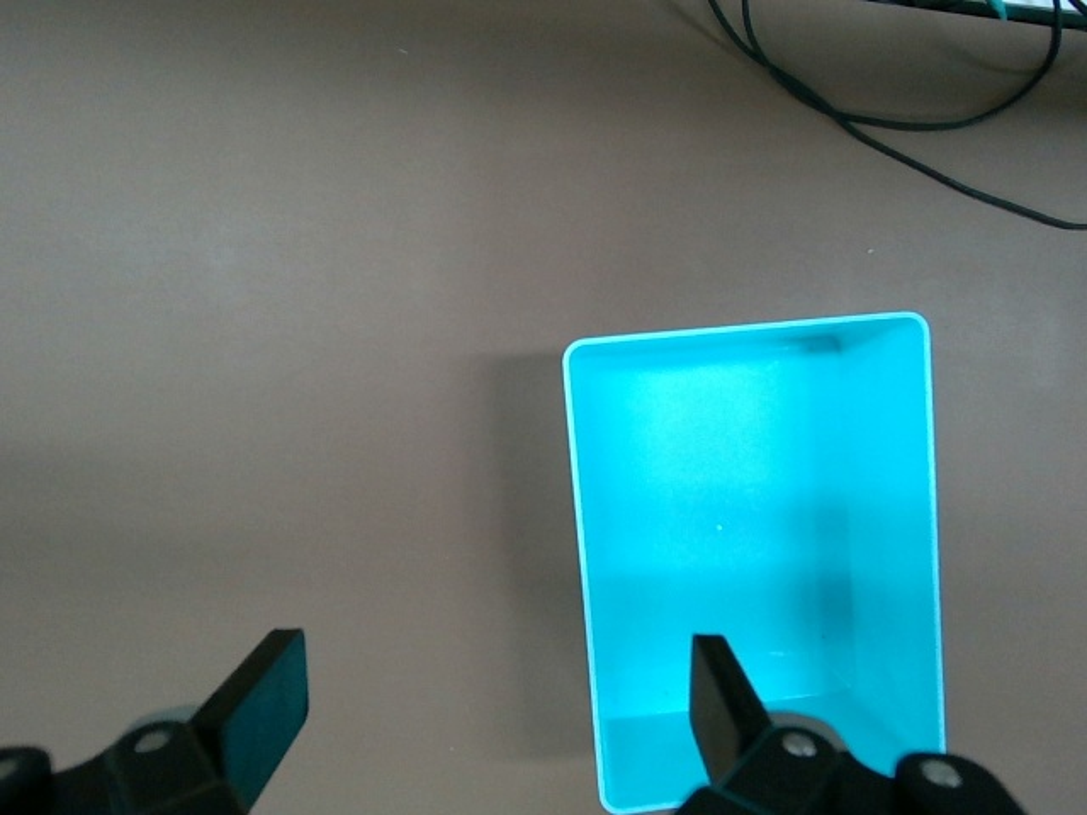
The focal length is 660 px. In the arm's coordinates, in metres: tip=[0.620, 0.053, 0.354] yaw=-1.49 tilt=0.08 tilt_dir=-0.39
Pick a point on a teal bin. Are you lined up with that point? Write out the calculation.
Teal bin: at (753, 459)
Where the gripper would land: (512, 468)
Gap right in the image ≈ 0.192 m
Gap up in the image ≈ 0.004 m
Image right, in the arm's axes = (cos(yaw), sin(yaw)) = (cos(-1.49), sin(-1.49)) = (0.081, -0.997)
Image up, in the arm's axes = (-sin(yaw), cos(yaw)) = (0.997, 0.081)
Move = gap right × image right + gap up × image up = 0.192 × (0.081, -0.997) + 0.004 × (0.997, 0.081) = (0.020, -0.191) m
Target = tip + move = (0.620, 0.053) + (0.020, -0.191) = (0.640, -0.138) m
Length of the move = √(0.020² + (-0.191)²) = 0.192 m
Lined up (within 0.02 m)? 0.192 ≥ 0.02, so no
